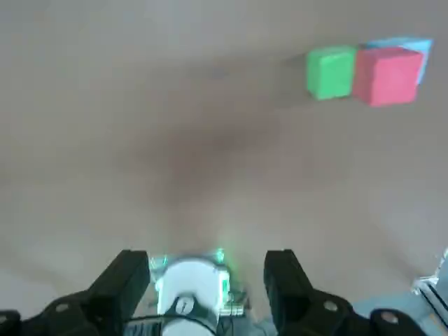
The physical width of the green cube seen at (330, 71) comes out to 7.2 centimetres.
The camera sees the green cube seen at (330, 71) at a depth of 38.9 centimetres.
